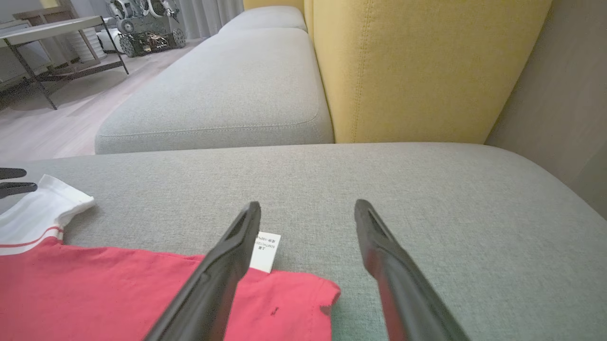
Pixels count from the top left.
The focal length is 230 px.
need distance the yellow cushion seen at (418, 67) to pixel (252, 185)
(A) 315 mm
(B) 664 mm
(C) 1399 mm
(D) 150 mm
A

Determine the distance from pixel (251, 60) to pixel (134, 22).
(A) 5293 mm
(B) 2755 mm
B

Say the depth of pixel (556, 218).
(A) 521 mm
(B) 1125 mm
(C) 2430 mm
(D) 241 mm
D

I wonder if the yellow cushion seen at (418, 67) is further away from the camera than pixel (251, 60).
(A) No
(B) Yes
A

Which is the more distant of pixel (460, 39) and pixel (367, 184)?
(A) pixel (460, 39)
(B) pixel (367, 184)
A

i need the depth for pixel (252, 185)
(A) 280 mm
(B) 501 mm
A

